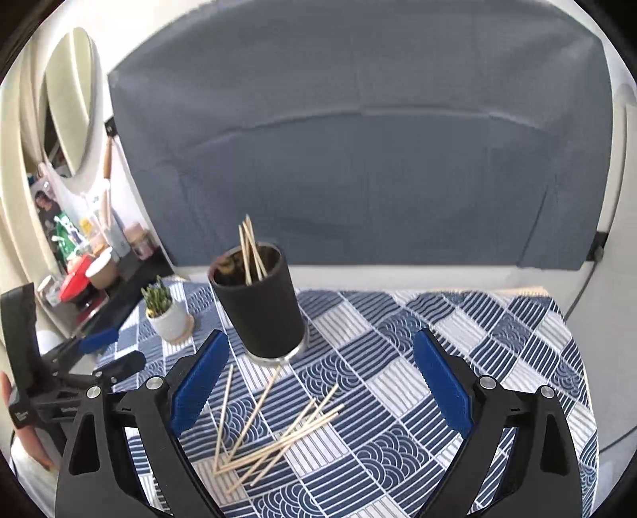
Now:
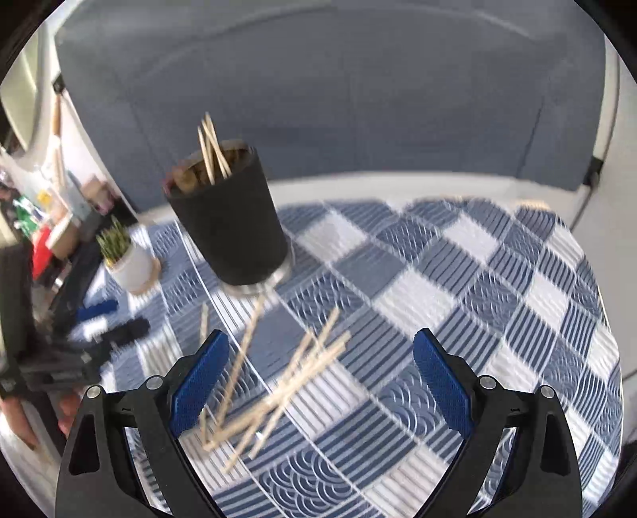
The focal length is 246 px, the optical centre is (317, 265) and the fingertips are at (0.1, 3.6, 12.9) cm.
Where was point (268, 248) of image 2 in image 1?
[287, 328]
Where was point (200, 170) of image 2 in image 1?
[238, 259]
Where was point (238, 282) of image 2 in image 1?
[261, 354]
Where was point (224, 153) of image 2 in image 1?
[259, 250]
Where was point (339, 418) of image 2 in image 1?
[325, 465]
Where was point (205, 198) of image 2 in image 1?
[242, 294]
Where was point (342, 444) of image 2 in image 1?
[324, 485]
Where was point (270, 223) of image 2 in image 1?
[291, 313]
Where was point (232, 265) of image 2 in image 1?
[257, 336]
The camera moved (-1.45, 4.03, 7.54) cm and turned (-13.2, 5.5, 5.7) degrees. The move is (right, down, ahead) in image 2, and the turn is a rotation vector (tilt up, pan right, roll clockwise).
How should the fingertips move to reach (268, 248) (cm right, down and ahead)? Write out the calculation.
Same point in image 1: (287, 328)
Lens distortion: too large to triangulate
Depth by eye ≈ 27.7 cm
Right of the camera = (x - centre x) * depth / focal length = (268 - 317) * 27.7 / 246 = -5.5 cm
Down from the camera = (y - centre y) * depth / focal length = (248 - 265) * 27.7 / 246 = -1.9 cm
Offset = (right, down, depth) - fingertips = (-5.5, -1.9, 27.7) - (0.1, 3.6, 12.9) = (-5.6, -5.5, 14.8) cm
Would closing now pinch that exact spot? no
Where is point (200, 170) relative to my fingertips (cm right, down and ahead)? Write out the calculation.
Same point in image 1: (238, 259)
Lens distortion: too large to triangulate
Depth by eye ≈ 25.2 cm
Right of the camera ≈ -13.9 cm
Down from the camera ≈ -11.3 cm
Offset = (right, down, depth) - fingertips = (-13.9, -11.3, 25.2) - (0.1, 3.6, 12.9) = (-14.0, -14.9, 12.3) cm
Would closing now pinch that exact spot? no
